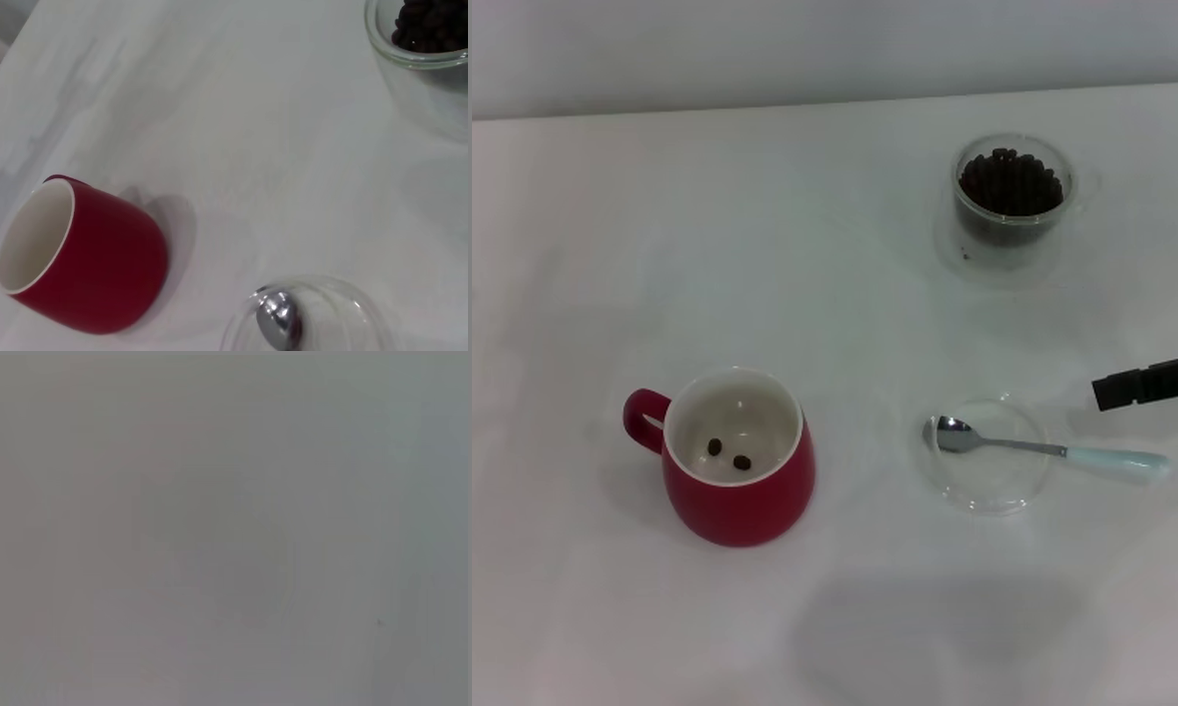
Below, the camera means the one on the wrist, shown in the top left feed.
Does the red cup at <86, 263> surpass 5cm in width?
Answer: Yes
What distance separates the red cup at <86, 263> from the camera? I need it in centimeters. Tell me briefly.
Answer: The range from the camera to the red cup at <86, 263> is 31.4cm.
